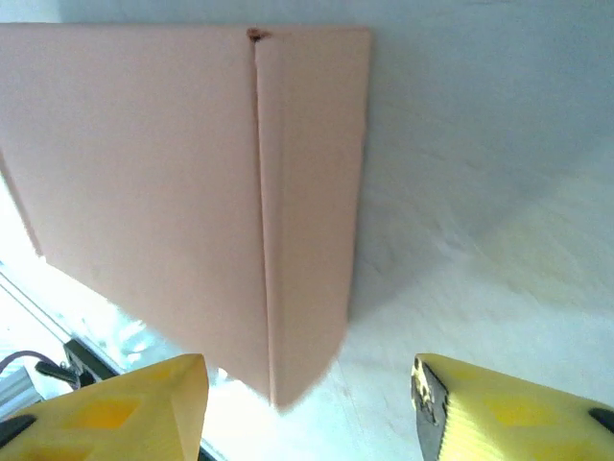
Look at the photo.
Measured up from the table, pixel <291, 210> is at 38 millimeters.
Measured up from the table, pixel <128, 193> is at 43 millimeters.
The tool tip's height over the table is 45 millimeters.
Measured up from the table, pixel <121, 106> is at 43 millimeters.
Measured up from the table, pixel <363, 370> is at 0 millimeters.
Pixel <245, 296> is 44 millimeters above the table.
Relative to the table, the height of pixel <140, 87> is 43 millimeters.
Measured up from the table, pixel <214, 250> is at 44 millimeters.
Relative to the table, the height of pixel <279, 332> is 43 millimeters.
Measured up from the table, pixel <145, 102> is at 43 millimeters.
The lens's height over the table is 98 millimeters.
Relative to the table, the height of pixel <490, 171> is 0 millimeters.
